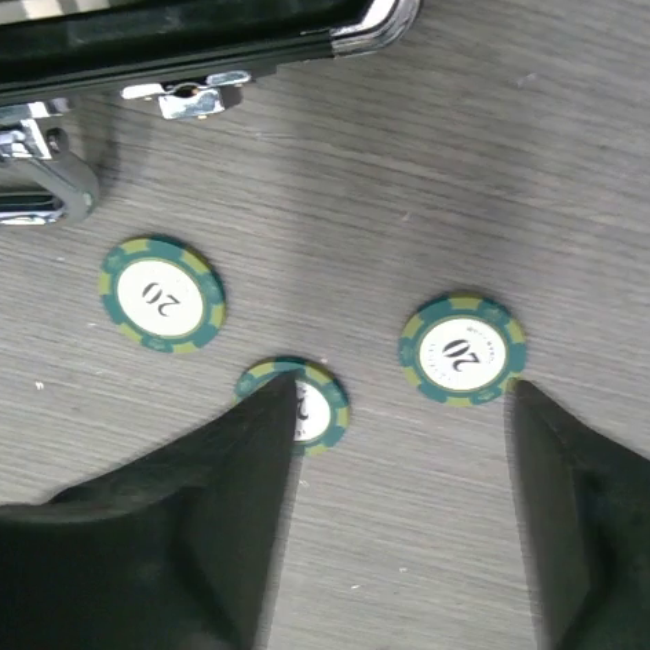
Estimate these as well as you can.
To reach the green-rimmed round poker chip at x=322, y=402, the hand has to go left.
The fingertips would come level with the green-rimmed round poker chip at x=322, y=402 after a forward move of 2.4 centimeters.
